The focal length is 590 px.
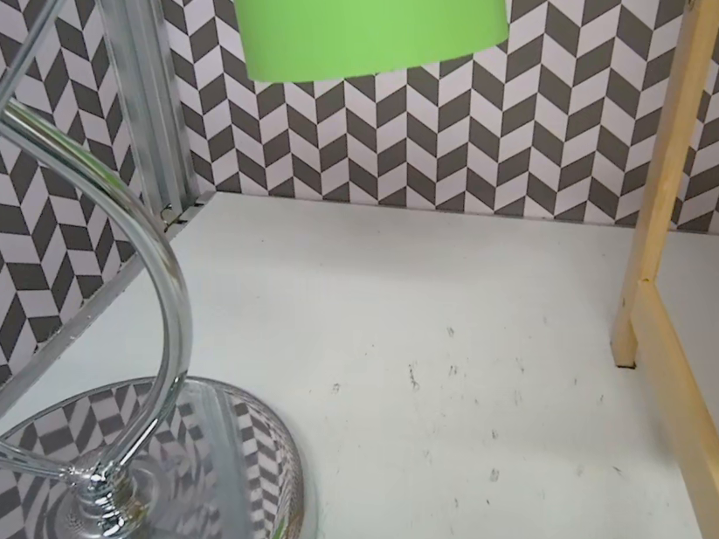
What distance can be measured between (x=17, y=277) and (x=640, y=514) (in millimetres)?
381

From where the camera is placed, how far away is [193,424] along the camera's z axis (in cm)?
27.2

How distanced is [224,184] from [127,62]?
0.411 feet

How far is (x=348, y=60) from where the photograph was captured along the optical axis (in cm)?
15.0

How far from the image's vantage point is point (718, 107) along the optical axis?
0.416 metres

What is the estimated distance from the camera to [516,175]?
47.7 centimetres

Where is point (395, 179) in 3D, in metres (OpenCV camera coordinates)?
(0.034, -0.072, 0.503)

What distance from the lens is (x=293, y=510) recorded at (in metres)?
0.237

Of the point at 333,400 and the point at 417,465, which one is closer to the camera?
the point at 417,465

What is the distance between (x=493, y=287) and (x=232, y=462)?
20.1cm

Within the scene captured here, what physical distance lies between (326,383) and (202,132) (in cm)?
28.6

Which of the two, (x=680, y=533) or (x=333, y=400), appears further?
(x=333, y=400)

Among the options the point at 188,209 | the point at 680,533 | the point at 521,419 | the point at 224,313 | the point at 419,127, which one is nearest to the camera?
the point at 680,533

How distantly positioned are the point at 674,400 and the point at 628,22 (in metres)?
0.274

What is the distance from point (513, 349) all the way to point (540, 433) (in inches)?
2.31

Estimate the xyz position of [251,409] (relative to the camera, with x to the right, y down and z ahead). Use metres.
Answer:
(-0.049, 0.061, 0.278)

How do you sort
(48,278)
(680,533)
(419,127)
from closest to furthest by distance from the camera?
(680,533), (48,278), (419,127)

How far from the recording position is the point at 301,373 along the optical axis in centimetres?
32.6

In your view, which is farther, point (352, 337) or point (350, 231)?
point (350, 231)

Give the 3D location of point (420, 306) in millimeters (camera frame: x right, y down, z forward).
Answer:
(41, 22, 370)

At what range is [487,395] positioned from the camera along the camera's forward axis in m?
0.306

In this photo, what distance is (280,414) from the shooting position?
0.303 m

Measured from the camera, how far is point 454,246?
1.391 ft
